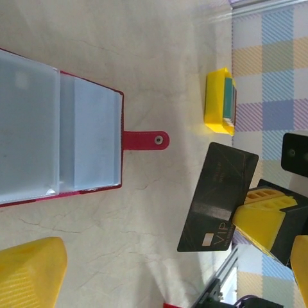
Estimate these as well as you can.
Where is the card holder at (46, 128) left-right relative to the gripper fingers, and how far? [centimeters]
Left 9.6 cm.
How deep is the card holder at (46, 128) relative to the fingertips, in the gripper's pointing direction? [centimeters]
10.5 cm.
